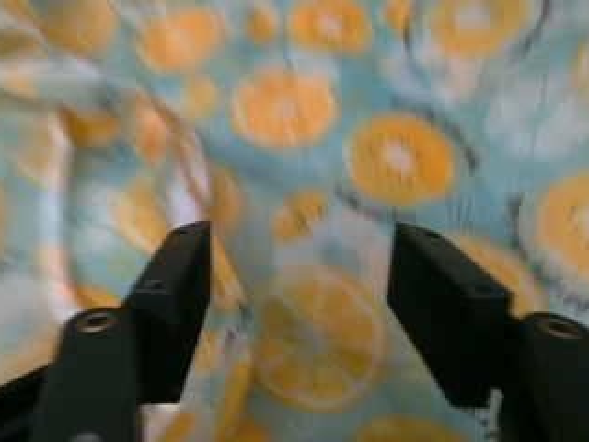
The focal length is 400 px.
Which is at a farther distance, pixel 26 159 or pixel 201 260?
pixel 26 159

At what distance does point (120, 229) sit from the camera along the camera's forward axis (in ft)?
0.54

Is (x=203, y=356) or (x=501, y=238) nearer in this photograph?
(x=203, y=356)

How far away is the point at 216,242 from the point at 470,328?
10.7 centimetres

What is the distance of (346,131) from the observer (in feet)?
0.61

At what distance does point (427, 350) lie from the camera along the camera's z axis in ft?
0.28

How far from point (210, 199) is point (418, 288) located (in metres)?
0.10

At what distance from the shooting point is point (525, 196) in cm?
16.9

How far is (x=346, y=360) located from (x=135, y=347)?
94 mm

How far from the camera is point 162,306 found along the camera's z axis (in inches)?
2.71

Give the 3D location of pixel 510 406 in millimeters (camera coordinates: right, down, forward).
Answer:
(35, 31, 69)

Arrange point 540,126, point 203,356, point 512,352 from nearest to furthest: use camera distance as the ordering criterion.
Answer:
point 512,352
point 203,356
point 540,126

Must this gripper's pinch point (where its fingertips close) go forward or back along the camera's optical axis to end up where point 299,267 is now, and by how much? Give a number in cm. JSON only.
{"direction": "forward", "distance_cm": 4.3}

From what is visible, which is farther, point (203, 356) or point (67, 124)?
point (67, 124)

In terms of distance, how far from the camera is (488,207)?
0.548 ft

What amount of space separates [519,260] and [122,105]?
18.5 cm

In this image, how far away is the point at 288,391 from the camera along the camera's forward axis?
13.5 cm

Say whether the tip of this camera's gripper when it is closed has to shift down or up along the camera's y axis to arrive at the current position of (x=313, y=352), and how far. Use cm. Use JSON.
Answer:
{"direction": "down", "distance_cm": 3.9}

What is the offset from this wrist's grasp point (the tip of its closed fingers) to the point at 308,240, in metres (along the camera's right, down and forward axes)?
(0.006, 0.001, 0.048)

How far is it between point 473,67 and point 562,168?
0.214ft

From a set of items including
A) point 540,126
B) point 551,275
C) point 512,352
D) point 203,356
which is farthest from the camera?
point 540,126

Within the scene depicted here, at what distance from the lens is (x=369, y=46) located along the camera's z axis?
0.21 metres

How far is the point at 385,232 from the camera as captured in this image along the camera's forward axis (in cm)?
16.2

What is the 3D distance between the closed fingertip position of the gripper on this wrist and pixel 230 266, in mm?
51

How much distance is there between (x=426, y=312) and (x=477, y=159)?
114 mm

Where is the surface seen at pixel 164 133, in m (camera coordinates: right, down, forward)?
(-0.060, -0.040, 0.180)

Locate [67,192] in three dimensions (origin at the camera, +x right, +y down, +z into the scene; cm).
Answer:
(-10.3, -1.3, 17.2)
